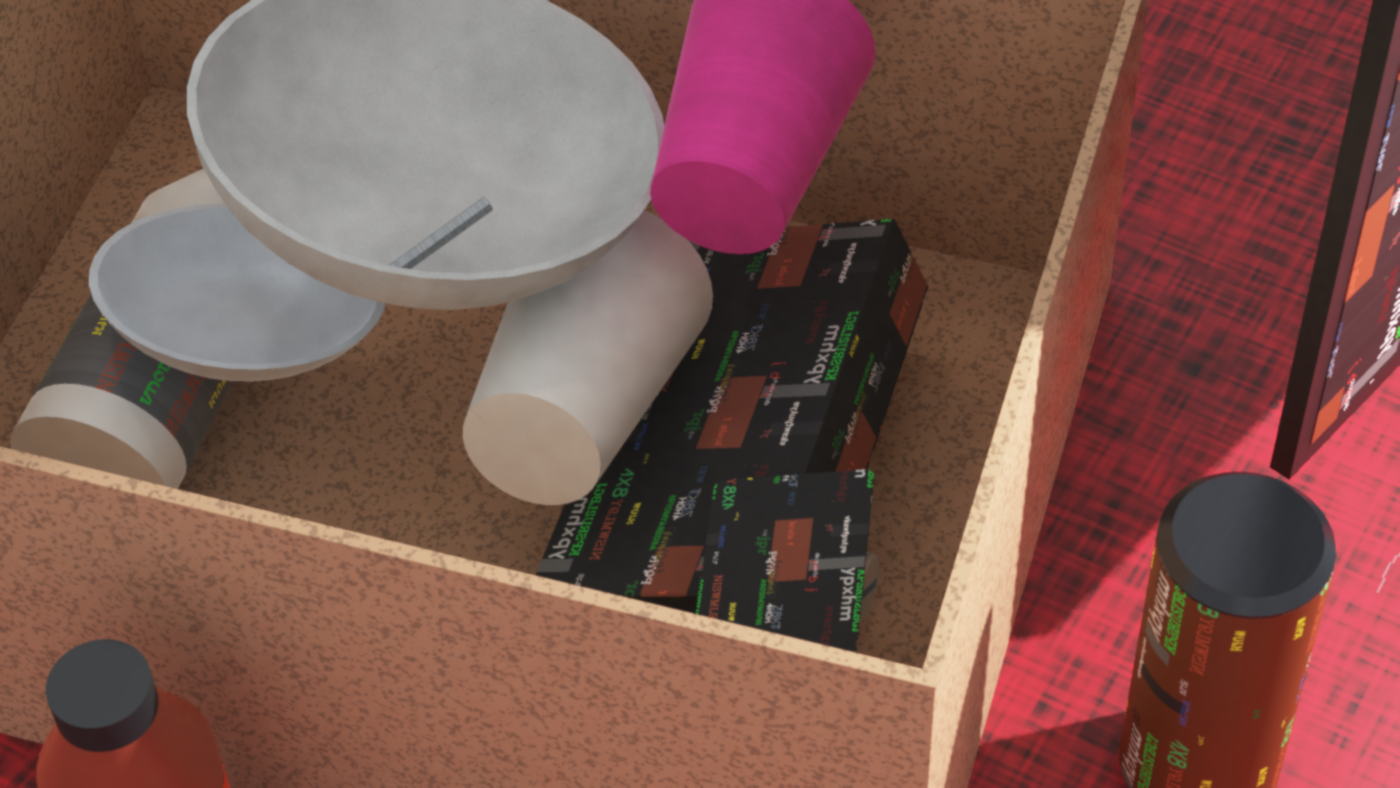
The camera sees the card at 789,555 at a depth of nine hundred millimetres.
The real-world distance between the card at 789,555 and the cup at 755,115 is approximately one hundred forty-one millimetres.
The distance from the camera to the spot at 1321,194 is one thousand one hundred five millimetres.
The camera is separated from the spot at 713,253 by one thousand thirty-seven millimetres.
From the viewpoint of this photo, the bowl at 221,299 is one thousand six millimetres away.
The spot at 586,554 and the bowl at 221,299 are one hundred sixty-five millimetres apart.
